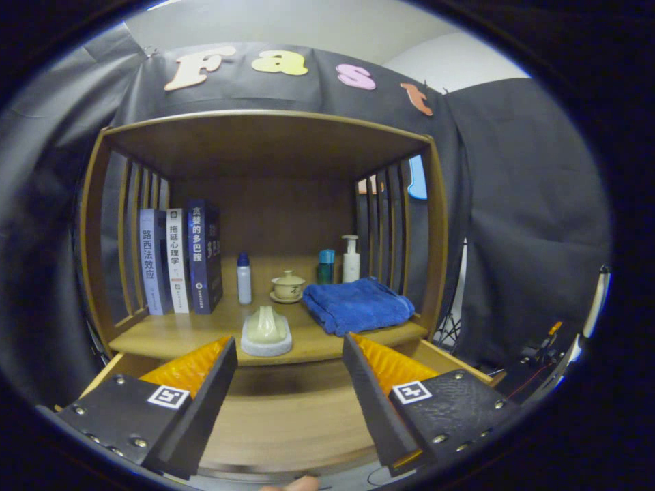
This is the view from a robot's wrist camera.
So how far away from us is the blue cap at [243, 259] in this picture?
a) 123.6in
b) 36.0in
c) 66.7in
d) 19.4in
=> d)
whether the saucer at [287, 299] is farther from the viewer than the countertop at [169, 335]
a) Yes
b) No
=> a)
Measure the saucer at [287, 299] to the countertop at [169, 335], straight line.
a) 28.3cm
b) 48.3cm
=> a)
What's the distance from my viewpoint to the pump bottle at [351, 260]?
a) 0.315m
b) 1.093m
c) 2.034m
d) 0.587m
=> d)
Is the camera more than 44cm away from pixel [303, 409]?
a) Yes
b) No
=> b)
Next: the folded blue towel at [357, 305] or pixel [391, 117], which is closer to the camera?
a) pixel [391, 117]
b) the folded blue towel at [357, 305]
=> b)
